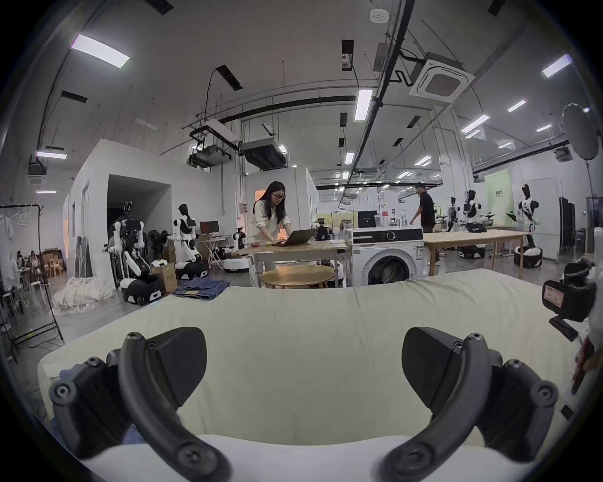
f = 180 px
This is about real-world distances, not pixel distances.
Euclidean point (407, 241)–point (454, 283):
56.2cm
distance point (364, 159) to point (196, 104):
812.4cm
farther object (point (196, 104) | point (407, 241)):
point (196, 104)
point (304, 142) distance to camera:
811.9cm
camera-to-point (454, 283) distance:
66.8cm
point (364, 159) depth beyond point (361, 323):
798.1cm
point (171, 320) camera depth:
52.9cm
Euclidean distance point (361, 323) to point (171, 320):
69.9cm
